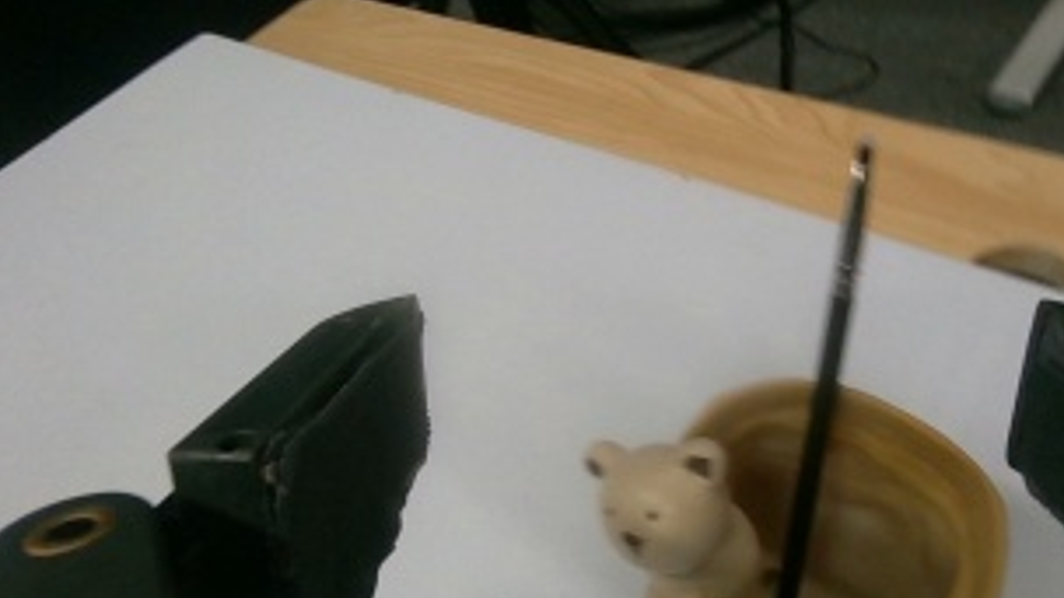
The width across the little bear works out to 0.024 m.
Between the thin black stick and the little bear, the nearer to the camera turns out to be the little bear.
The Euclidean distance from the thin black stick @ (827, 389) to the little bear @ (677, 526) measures 0.059 m.
